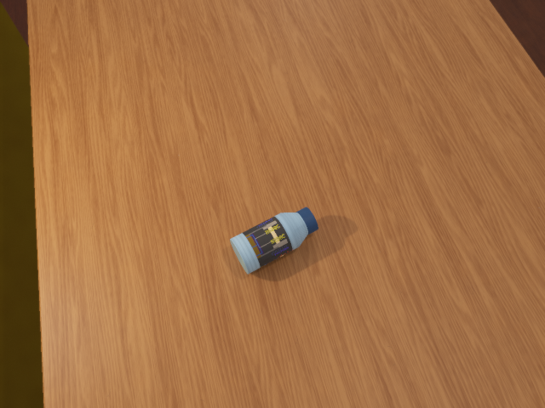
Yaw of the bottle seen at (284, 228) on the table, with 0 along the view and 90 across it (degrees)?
66
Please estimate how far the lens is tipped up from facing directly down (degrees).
29
